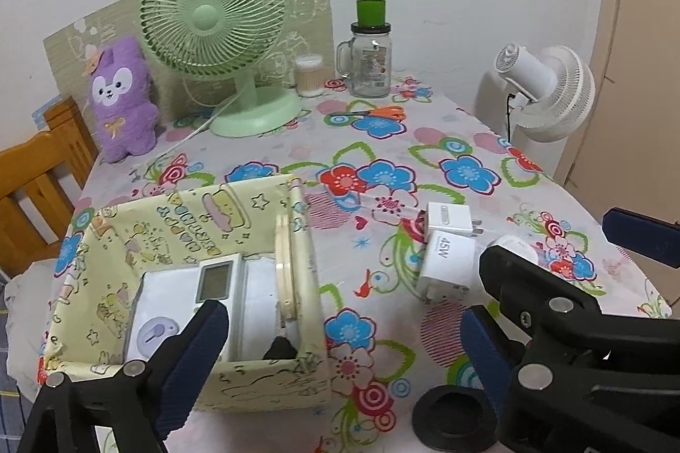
What's the cotton-swab tub at (311, 75)'s width, in centimetres? 6.3
Is it the green fan at (216, 28) or the cotton-swab tub at (311, 75) that's closer to the camera? green fan
Please compute the straight-line distance between the white fan at (549, 85) and the yellow patterned box at (257, 218). (Unit: centimetres) 78.3
Distance, the black round disc at (454, 418) to the green fan at (216, 28), in centimetres? 47.5
